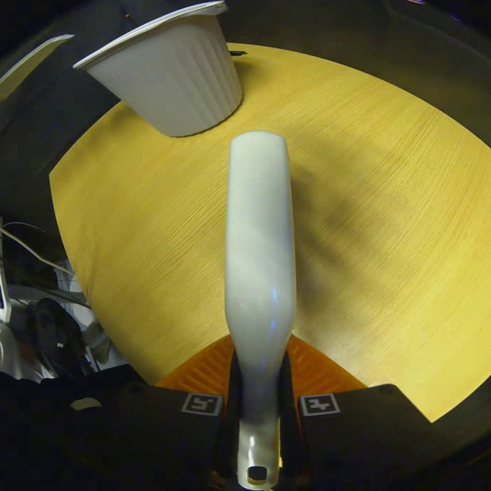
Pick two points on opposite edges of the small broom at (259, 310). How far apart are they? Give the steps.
Real size ≈ 3.4 cm
Edge pixels: (225, 310), (295, 310)
Apparent size = 295 - 225 = 70 px
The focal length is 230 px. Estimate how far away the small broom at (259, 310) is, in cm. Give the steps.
Depth = focal length * real size / apparent size = 230 * 3.4 / 70 = 11.2 cm
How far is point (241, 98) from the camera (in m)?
0.307
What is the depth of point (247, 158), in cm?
12.2
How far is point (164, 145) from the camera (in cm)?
33.2
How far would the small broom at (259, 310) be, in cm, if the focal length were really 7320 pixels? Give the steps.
Depth = focal length * real size / apparent size = 7320 * 3.4 / 70 = 355.5 cm
